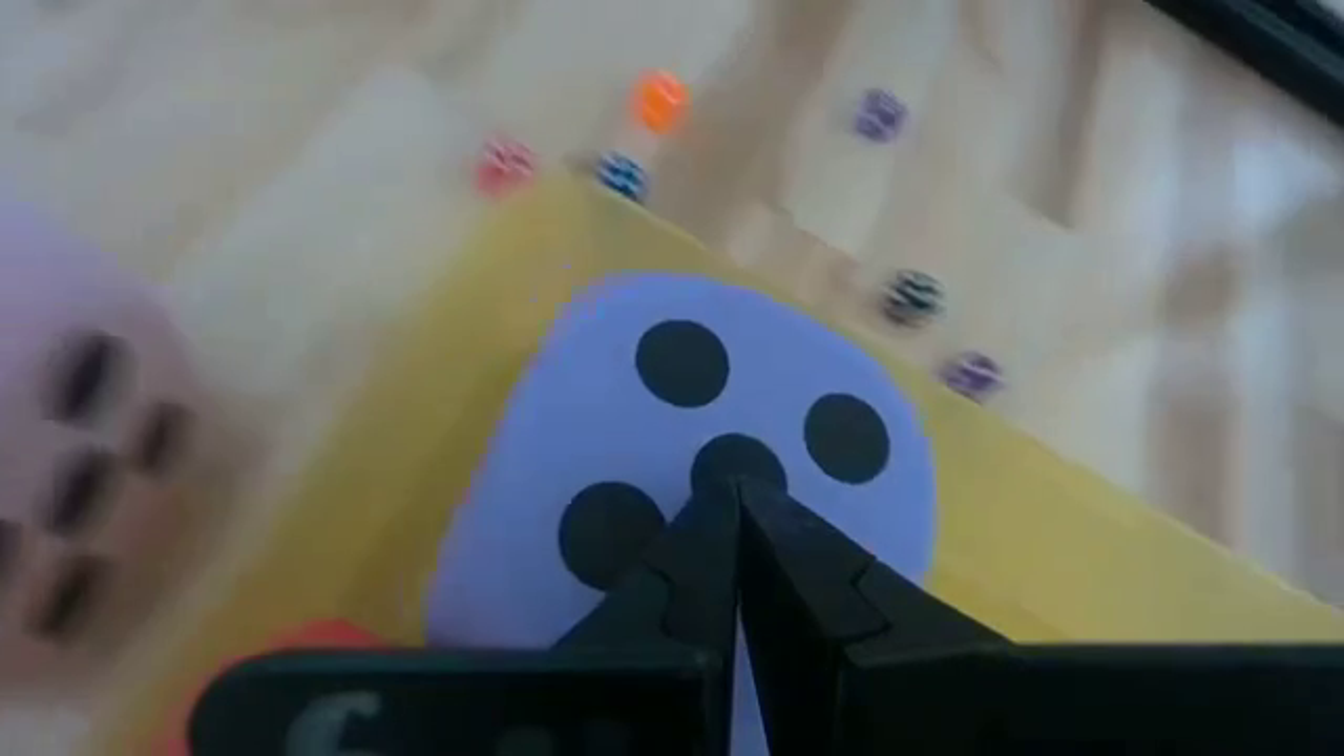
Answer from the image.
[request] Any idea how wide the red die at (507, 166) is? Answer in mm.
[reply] 18 millimeters
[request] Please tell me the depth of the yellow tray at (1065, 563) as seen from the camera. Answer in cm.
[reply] 23.2 centimeters
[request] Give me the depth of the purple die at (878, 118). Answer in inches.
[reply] 10.9 inches
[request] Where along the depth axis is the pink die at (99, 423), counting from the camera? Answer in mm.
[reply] 123 millimeters
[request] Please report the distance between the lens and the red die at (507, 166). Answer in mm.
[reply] 216 millimeters
